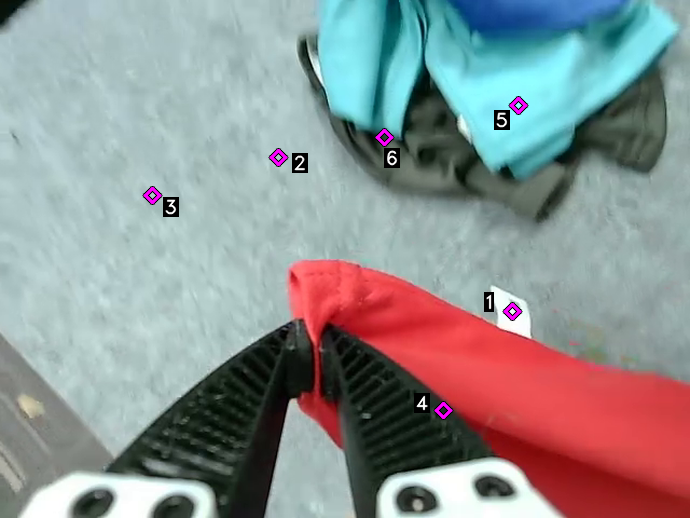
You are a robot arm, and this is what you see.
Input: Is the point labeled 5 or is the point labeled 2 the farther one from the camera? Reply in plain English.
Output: The point labeled 2 is the farther one.
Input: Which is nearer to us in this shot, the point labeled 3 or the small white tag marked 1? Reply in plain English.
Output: The small white tag marked 1, by the look of it.
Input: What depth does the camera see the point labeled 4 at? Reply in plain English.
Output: That's 3.7 in.
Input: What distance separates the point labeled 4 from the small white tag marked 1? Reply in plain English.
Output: Close to 7.5 in.
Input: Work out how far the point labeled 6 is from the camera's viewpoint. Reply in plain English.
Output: 11.6 in.
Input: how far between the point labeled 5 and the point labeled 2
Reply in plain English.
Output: About 5.7 in apart.
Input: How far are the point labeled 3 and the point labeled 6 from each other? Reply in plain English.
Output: About 6.3 in apart.
